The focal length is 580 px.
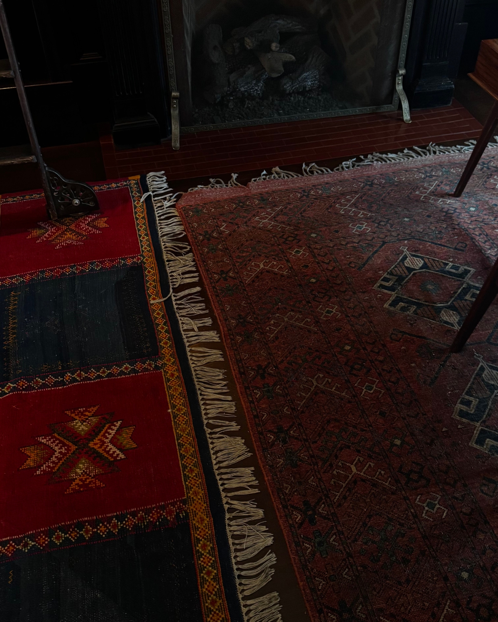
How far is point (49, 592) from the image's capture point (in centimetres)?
148

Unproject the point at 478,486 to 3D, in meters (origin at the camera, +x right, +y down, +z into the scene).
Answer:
(0.66, 0.50, 1.67)

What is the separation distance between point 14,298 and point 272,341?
1.04 metres

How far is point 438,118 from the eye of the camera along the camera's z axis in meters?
3.36

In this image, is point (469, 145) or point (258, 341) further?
point (469, 145)

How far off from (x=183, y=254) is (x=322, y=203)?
0.72m

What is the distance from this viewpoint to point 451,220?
260 centimetres

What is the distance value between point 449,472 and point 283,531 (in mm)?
518

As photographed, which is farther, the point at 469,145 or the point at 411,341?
the point at 469,145

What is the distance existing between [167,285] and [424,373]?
3.45 ft

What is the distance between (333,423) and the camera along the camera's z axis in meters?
1.83

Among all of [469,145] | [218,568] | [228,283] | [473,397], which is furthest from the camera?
[469,145]

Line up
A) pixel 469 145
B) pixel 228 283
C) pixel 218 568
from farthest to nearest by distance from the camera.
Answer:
pixel 469 145, pixel 228 283, pixel 218 568

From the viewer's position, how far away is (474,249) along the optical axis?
2449mm

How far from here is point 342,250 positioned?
2467 millimetres

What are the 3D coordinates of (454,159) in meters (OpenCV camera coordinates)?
(1.06, -0.78, 2.99)

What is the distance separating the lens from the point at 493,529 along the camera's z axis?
1.57 meters

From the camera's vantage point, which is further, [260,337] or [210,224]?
[210,224]

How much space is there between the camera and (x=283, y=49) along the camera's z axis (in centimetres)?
333

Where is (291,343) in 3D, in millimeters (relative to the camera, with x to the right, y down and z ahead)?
(150, 118, 2076)

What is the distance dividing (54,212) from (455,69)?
2.48m

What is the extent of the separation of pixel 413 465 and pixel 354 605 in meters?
0.45

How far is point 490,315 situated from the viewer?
2176mm
